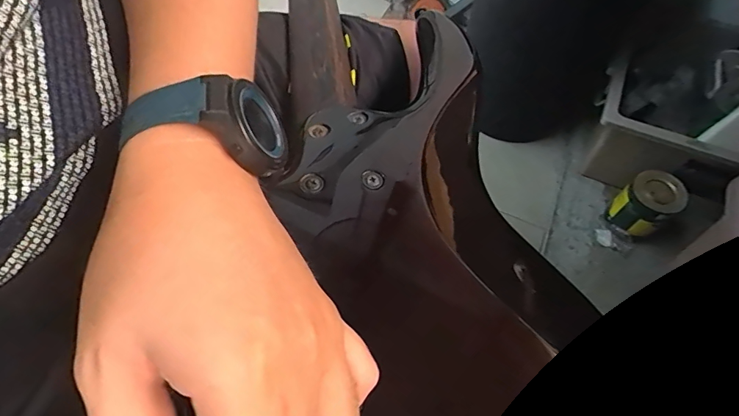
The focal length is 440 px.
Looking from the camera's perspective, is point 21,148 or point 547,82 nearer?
point 21,148

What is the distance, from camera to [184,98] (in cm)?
19.1

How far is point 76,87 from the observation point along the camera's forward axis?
0.722ft

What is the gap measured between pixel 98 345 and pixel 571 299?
0.882 ft

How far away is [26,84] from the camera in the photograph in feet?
0.667

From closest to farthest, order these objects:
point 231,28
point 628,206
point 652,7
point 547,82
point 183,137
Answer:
point 183,137
point 231,28
point 652,7
point 628,206
point 547,82

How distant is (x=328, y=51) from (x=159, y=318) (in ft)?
1.073

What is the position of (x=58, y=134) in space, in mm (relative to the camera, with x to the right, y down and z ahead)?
(-147, -35, 208)

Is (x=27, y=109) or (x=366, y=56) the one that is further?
(x=366, y=56)

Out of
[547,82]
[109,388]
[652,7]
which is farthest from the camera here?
[547,82]

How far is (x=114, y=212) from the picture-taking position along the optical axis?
0.554 feet

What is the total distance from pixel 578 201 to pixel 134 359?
107.2 cm

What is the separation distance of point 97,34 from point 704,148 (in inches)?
41.04

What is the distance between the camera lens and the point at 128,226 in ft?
0.517

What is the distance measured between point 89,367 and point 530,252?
258 mm

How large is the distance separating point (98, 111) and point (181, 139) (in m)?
0.073

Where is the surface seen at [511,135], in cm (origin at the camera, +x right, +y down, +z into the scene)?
(41.0, -20.9, 127.0)

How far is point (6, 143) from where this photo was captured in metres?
0.194

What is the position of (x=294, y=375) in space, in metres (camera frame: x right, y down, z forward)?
(-0.026, 0.058, 0.153)

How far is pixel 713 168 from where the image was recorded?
916 mm

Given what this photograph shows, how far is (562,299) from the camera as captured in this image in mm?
299

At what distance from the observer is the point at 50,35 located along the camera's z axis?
0.214m

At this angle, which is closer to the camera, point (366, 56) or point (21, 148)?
point (21, 148)
